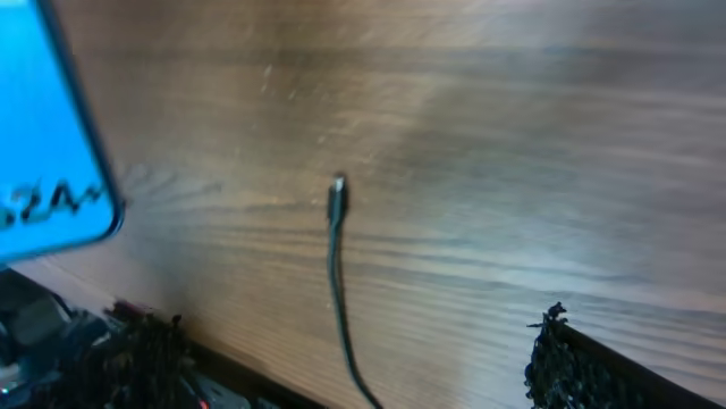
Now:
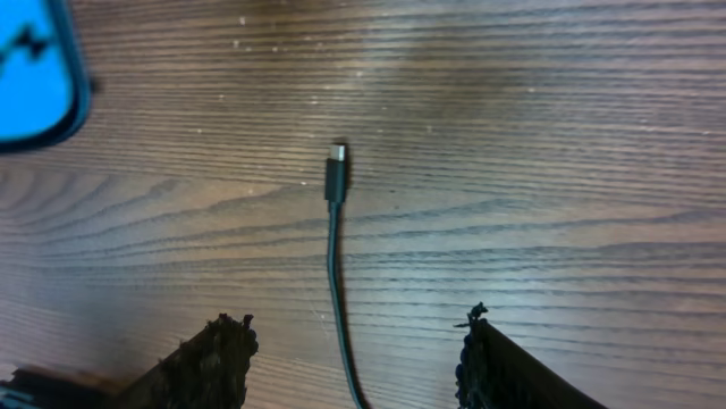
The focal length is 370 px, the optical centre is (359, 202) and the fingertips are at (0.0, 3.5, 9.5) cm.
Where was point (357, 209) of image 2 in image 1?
[354, 228]
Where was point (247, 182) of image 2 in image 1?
[272, 194]
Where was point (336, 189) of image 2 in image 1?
[334, 211]
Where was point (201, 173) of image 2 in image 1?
[238, 182]
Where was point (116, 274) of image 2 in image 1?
[179, 247]
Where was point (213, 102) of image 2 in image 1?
[246, 131]
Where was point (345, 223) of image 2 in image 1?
[344, 238]
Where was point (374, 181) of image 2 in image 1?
[368, 208]
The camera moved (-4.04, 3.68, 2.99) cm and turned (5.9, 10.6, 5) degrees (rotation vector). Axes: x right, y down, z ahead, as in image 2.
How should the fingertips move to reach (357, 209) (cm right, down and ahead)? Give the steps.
In image 1: (354, 228)
Lens distortion: small
Corrected for the turn = (354, 228) rotated by (-5.9, -10.6, -5) degrees = (288, 271)
Shift in x = 288 − 357 = -69 px
Pixels from centre = 288 − 359 = -71 px
Depth = (focal length × move right − pixels from centre × move ahead) ÷ shift = (370 × (-4.04) − (-71) × 2.99) ÷ (-69) = (-1494.8 − (-212.29)) ÷ (-69) = -1282.51 ÷ (-69) = 18.6 cm
Right of the camera = (x − centre x) × depth ÷ focal length = (357 − 359) × 18.6 ÷ 370 = -0.1 cm
Down from the camera = (y − centre y) × depth ÷ focal length = (209 − 202) × 18.6 ÷ 370 = 0.4 cm
From the fingertips = (right, down, depth) − fingertips = (-0.1, 0.4, 18.6) − (0.0, 3.5, 9.5) = (-0.1, -3.1, 9.1) cm
Between the fingers? no
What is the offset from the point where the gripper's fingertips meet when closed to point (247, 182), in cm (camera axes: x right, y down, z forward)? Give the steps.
In image 1: (272, 194)
Lens distortion: small
Corrected for the turn = (272, 194) rotated by (-5.9, -10.6, -5) degrees = (196, 244)
Shift in y = 244 − 182 = 62 px
Pixels from centre = 244 − 202 = 42 px
Depth = (focal length × move down − pixels from centre × move ahead) ÷ shift = (370 × 3.68 − 42 × 2.99) ÷ 62 = (1361.6 − 125.58) ÷ 62 = 1236.02 ÷ 62 = 19.9 cm
Right of the camera = (x − centre x) × depth ÷ focal length = (247 − 359) × 19.9 ÷ 370 = -6.0 cm
Down from the camera = (y − centre y) × depth ÷ focal length = (182 − 202) × 19.9 ÷ 370 = -1.1 cm
From the fingertips = (right, down, depth) − fingertips = (-6.0, -1.1, 19.9) − (0.0, 3.5, 9.5) = (-6.0, -4.6, 10.4) cm
Between the fingers? no
